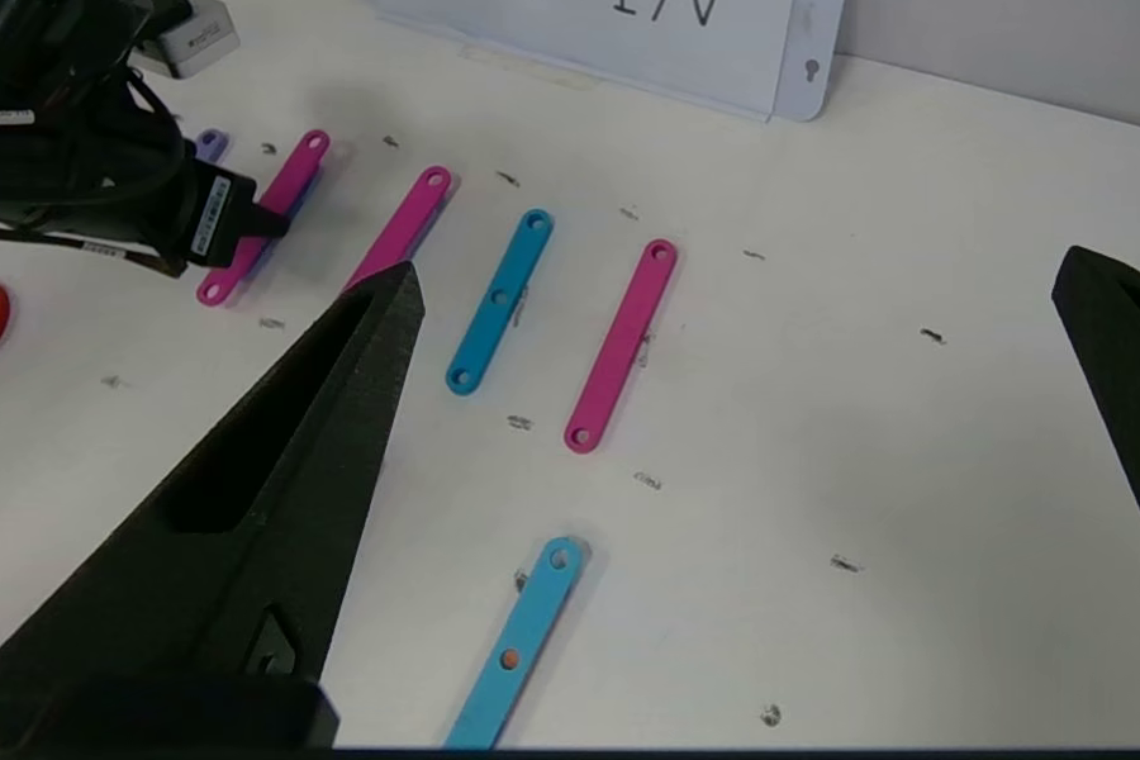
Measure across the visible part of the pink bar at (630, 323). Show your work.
Real size: about 12.8 cm
Edge pixels: (576, 451), (666, 241)
Apparent size = sqrt((666 - 576)^2 + (451 - 241)^2) = 228 px
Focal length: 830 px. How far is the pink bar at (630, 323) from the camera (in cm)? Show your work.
Depth = focal length * real size / apparent size = 830 * 12.8 / 228 = 46.6 cm
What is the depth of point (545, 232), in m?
0.48
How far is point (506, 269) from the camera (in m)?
0.47
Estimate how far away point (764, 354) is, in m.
0.44
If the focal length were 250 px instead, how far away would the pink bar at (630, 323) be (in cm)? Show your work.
Depth = focal length * real size / apparent size = 250 * 12.8 / 228 = 14.0 cm
